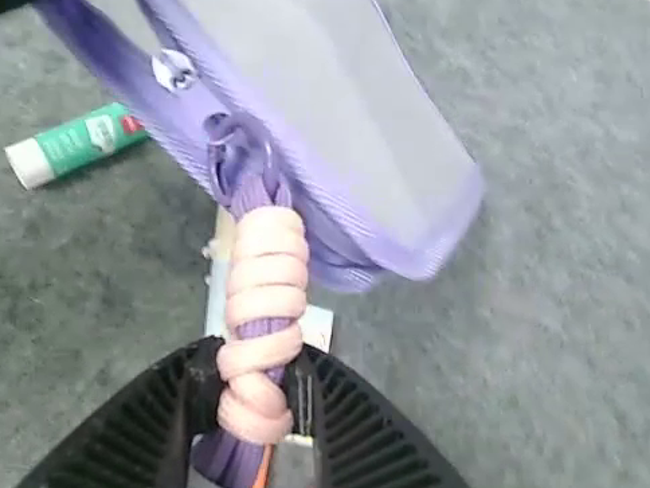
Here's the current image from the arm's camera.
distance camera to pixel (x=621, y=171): 36.9 centimetres
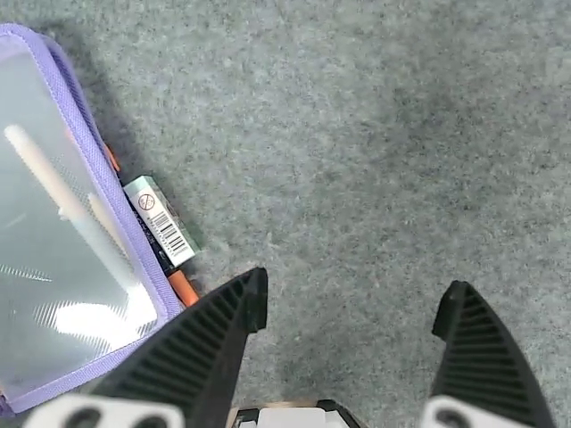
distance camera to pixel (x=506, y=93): 26.4 centimetres
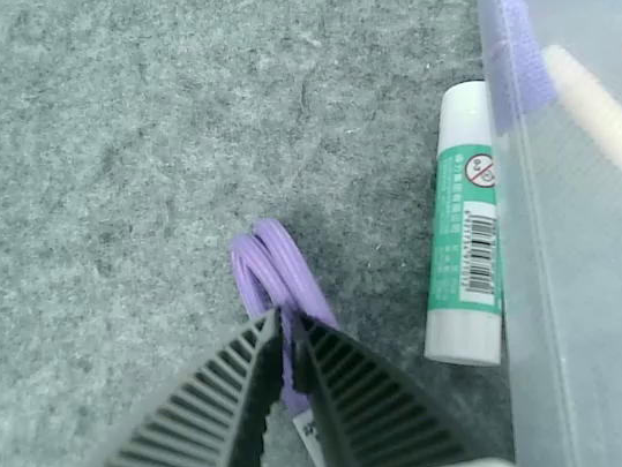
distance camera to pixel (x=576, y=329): 15.1 centimetres
